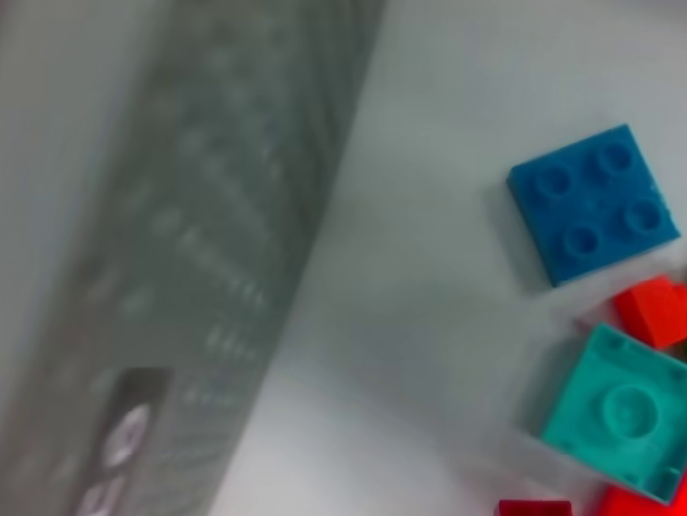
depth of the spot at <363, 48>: 19cm
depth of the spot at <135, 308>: 9cm
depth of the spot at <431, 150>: 21cm
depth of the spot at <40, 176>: 6cm
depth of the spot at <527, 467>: 20cm
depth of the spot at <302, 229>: 18cm
